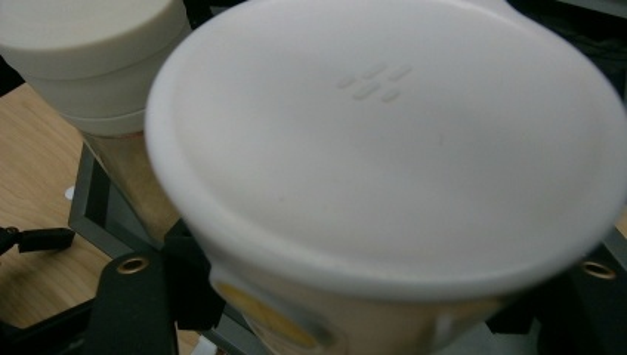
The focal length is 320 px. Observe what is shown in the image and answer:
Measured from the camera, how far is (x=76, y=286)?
29.6 cm

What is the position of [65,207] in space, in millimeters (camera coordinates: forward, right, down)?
(347, -269, 32)

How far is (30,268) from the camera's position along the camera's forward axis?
0.307m

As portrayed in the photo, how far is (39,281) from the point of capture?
0.981 feet

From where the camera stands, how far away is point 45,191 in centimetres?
35.9

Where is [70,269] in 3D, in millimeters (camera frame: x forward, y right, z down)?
(306, -233, 88)

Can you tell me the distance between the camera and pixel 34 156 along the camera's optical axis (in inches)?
15.24

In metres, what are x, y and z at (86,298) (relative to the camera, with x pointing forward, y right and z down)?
(0.291, -0.206, 0.109)

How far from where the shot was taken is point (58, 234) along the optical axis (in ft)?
1.023

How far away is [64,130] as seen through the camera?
0.410 m

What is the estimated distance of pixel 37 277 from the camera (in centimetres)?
30.1

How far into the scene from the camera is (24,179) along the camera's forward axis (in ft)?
1.204

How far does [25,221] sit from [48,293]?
9.7 centimetres
